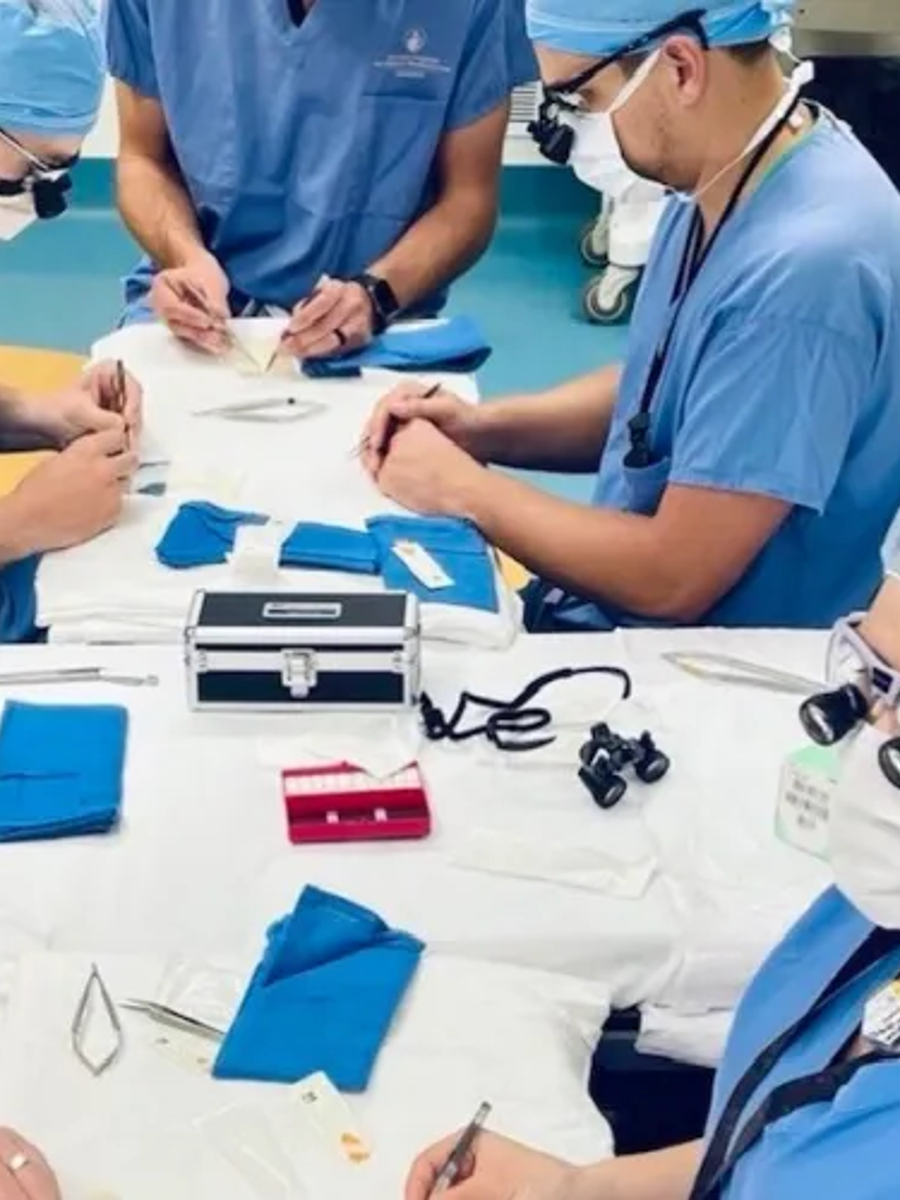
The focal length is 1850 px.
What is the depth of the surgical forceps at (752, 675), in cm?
195.5
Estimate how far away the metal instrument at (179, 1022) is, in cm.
149.9
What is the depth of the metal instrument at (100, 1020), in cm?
149.2
